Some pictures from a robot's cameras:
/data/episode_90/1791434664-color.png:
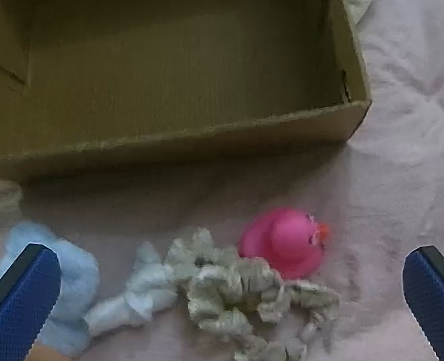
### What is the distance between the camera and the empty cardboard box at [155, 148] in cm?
Around 23.8 centimetres

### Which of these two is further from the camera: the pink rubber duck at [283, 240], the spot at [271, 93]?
The spot at [271, 93]

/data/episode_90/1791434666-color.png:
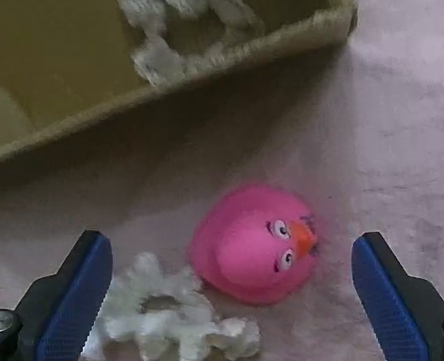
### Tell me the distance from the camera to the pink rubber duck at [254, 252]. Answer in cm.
Around 12.9 centimetres

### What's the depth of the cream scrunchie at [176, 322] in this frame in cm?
Around 15.6 centimetres

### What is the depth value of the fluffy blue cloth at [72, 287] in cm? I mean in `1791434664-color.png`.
Around 22.5 centimetres

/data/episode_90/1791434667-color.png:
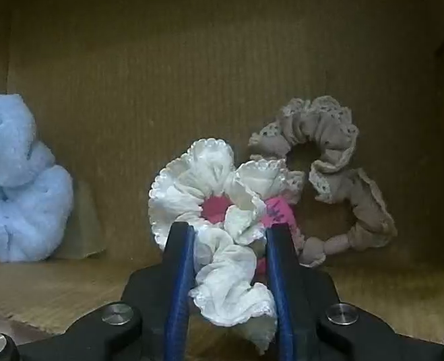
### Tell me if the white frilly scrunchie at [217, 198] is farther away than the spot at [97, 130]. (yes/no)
No

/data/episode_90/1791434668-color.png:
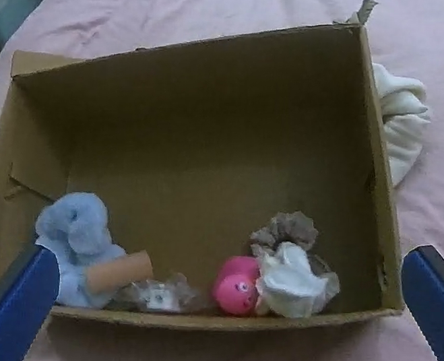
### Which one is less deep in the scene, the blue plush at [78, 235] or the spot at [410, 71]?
The blue plush at [78, 235]

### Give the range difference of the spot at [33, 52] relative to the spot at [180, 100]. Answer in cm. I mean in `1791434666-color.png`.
Around 3.1 centimetres

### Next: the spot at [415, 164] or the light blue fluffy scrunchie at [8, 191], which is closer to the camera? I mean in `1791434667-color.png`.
The spot at [415, 164]

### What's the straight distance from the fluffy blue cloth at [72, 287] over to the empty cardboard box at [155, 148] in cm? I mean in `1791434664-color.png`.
Around 9.6 centimetres

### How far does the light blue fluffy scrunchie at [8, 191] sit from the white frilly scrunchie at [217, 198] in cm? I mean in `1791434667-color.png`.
Around 13.5 centimetres

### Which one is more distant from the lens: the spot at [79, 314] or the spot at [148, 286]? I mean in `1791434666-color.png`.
The spot at [148, 286]

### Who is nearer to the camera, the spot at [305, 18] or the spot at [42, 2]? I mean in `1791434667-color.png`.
The spot at [305, 18]

